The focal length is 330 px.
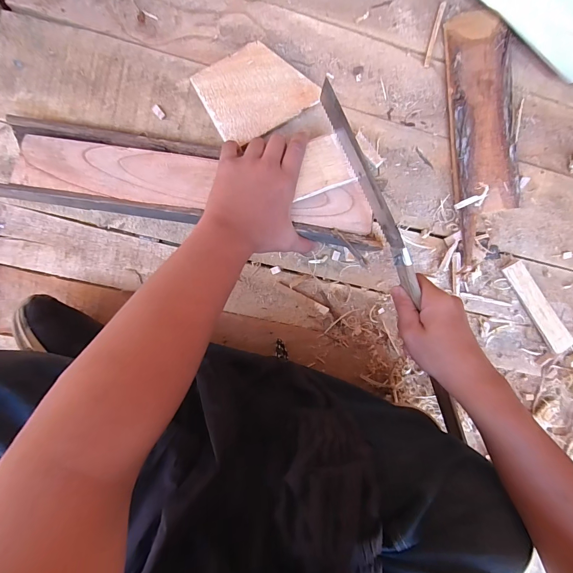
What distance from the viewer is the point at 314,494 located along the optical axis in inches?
10.26

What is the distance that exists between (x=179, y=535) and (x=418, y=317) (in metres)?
0.296

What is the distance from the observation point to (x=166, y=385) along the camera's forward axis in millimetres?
198

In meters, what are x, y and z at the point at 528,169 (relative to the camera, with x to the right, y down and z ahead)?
(0.331, -0.160, 0.445)

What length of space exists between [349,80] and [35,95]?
37.2 centimetres

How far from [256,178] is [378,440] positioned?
28.6 cm

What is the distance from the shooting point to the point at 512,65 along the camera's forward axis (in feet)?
1.370

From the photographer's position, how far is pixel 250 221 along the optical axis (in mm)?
305

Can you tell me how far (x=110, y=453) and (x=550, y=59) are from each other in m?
0.602

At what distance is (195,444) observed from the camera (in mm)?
280

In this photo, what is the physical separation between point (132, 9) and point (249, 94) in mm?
163

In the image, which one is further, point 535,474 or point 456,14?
point 456,14

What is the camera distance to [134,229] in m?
0.410

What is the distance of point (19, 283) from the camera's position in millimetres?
405

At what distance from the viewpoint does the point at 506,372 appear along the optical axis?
487 mm

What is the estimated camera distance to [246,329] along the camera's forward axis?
0.444 metres

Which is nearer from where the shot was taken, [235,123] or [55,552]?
[55,552]

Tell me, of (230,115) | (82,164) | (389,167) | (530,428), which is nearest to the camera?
(530,428)

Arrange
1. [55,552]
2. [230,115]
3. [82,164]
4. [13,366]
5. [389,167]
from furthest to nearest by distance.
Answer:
[389,167], [230,115], [82,164], [13,366], [55,552]

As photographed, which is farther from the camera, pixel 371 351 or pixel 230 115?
pixel 371 351

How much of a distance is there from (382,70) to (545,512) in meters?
0.492

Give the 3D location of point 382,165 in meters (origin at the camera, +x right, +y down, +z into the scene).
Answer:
(0.125, -0.158, 0.425)

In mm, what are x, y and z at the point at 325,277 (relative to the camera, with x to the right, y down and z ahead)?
(53, -13, 442)
